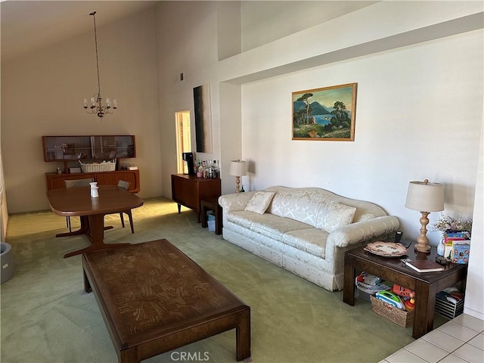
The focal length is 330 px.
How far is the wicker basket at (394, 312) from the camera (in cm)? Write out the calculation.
Edges: (371, 304), (412, 321)
Actual size ≈ 35.5 cm
Size in pixels = sqrt((412 - 371)^2 + (321 - 304)^2) = 44 px
Depth = focal length * actual size / size in pixels = 330 * 35.5 / 44 = 266.2 cm
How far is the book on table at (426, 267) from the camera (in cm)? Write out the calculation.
Edges: (405, 265), (443, 266)
Actual size ≈ 29.3 cm
Size in pixels = sqrt((443 - 405)^2 + (266 - 265)^2) = 38 px
Depth = focal length * actual size / size in pixels = 330 * 29.3 / 38 = 254.4 cm
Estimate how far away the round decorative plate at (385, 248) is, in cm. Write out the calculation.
Edges: (363, 248), (407, 252)
Actual size ≈ 38.2 cm
Size in pixels = sqrt((407 - 363)^2 + (252 - 248)^2) = 44 px
Depth = focal length * actual size / size in pixels = 330 * 38.2 / 44 = 286.5 cm
